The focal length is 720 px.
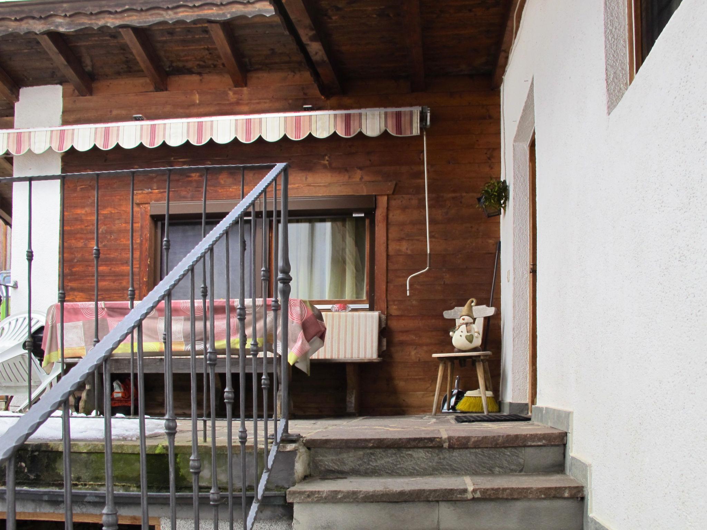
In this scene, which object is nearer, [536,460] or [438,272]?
[536,460]

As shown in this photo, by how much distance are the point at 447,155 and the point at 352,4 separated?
57.1 inches

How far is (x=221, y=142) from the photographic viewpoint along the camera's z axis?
17.9ft

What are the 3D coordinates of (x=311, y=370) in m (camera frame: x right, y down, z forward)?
(-0.31, 0.80, 5.46)

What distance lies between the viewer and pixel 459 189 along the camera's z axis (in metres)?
5.48

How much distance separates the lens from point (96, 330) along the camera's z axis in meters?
2.65

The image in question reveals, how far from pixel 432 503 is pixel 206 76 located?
14.7 feet

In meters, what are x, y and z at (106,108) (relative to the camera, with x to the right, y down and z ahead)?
(-2.03, -1.29, 5.95)

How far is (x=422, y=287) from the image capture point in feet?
17.8

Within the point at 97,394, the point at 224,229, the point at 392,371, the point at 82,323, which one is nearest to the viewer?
the point at 224,229

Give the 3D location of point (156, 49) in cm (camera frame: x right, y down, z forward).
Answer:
(-153, -168, 563)

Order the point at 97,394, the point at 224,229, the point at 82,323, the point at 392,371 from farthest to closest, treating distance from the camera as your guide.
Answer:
the point at 392,371 → the point at 82,323 → the point at 97,394 → the point at 224,229

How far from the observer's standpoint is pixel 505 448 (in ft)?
8.46

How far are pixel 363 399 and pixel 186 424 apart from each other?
7.13ft

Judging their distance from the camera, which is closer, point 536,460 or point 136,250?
point 536,460

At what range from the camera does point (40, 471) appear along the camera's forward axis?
96.0 inches

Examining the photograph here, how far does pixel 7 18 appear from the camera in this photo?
16.4 ft

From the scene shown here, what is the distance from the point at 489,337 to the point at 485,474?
8.96 ft

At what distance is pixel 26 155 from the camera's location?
19.8 feet

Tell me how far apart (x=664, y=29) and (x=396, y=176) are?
3.86m

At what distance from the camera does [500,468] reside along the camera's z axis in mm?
2582

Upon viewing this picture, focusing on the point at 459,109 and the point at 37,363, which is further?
the point at 459,109

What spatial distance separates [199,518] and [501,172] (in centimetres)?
372
